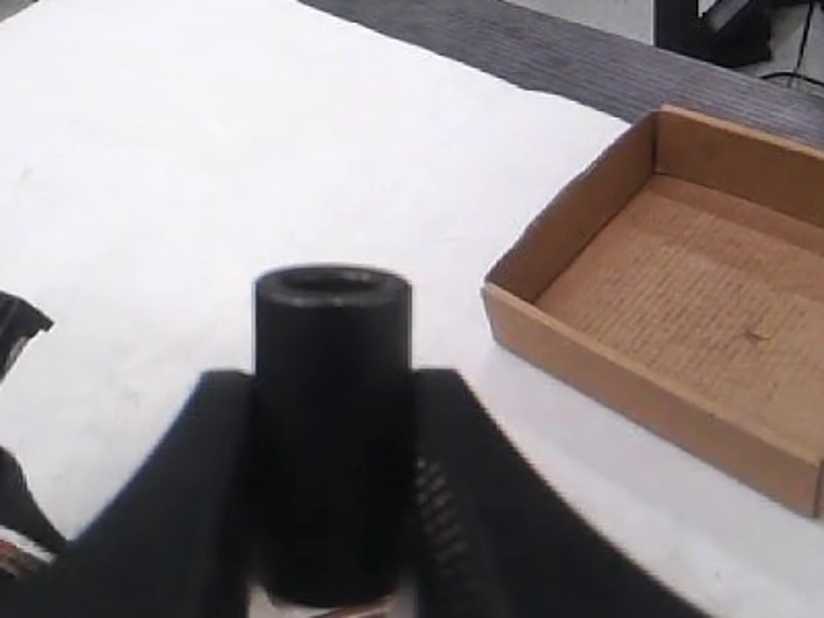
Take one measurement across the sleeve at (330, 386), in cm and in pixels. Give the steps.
Actual span ~ 3.6 cm
Endpoints: (330, 264), (330, 608)
Span in the image = 608 - 264 = 344 px
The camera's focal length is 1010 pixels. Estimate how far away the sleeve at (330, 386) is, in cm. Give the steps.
Distance = focal length * actual span / span in the image = 1010 * 3.6 / 344 = 10.6 cm
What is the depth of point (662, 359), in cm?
45.1
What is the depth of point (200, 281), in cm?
55.0
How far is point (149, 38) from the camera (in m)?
0.756
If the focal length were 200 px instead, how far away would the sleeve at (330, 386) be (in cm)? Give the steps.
Distance = focal length * actual span / span in the image = 200 * 3.6 / 344 = 2.1 cm
